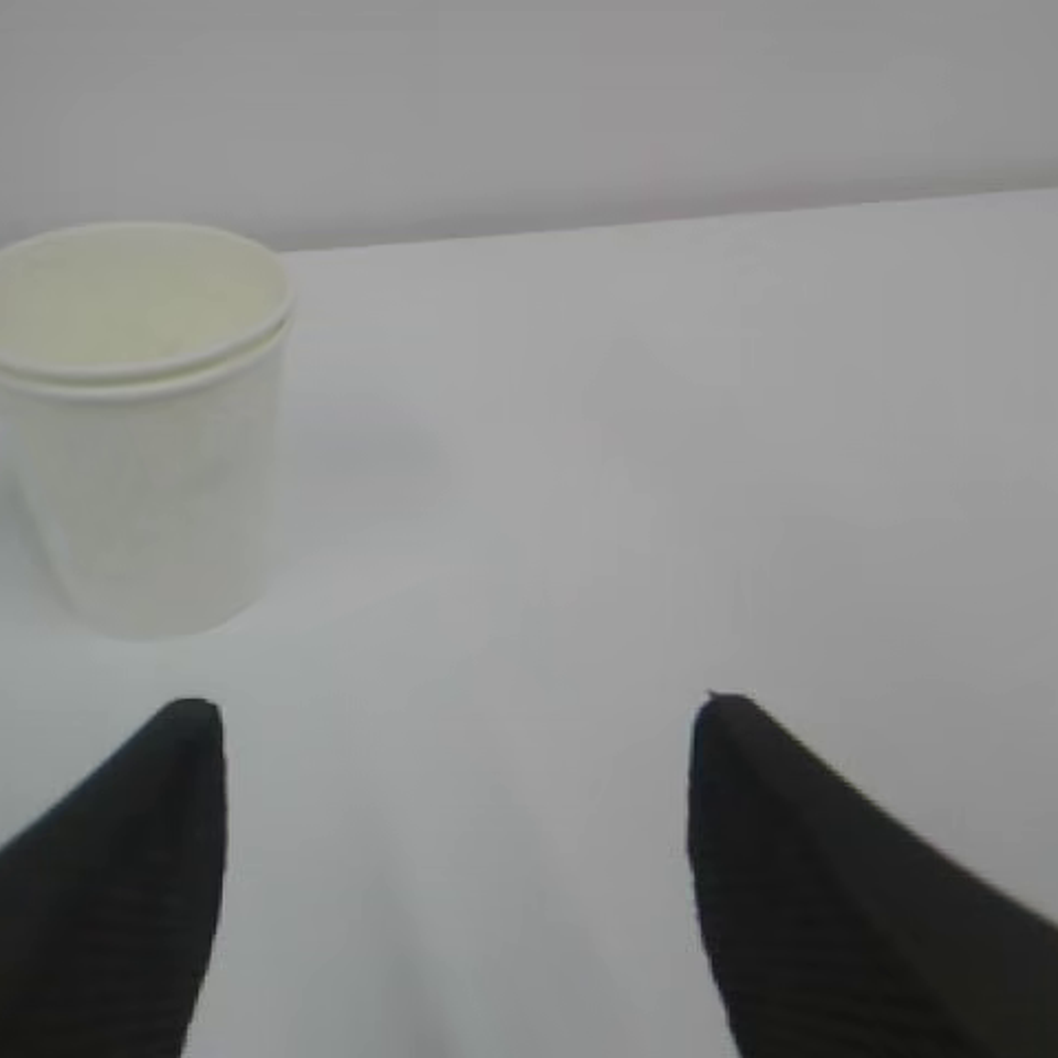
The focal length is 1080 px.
For my lab report, what is the width of the paper cup, in cm? Reply in plain English.
Answer: To fit around the paper cup, the fingers should spread 6 centimeters.
Let me know the length of the paper cup. Measure in cm. Reply in plain English.
Answer: Measured along its longest side, the paper cup is about 10 centimeters.
